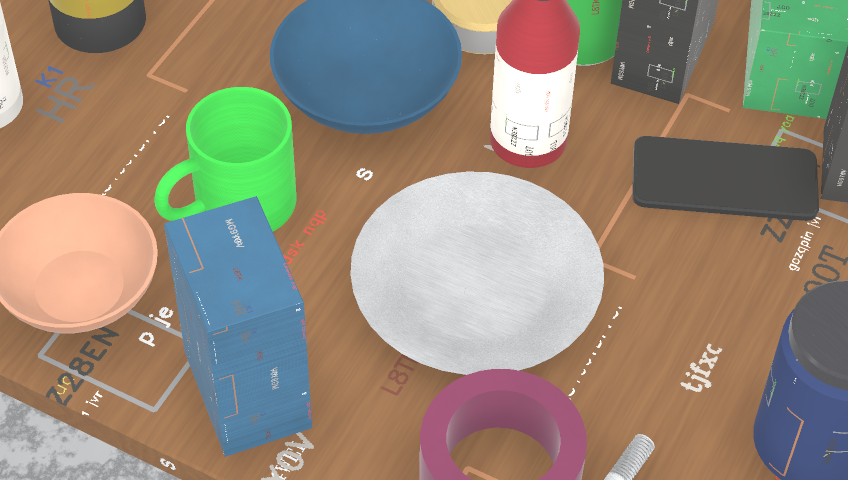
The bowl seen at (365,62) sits 5 ft from the camera.
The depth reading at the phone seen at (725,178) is 5 ft.
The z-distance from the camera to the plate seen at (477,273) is 4 ft.
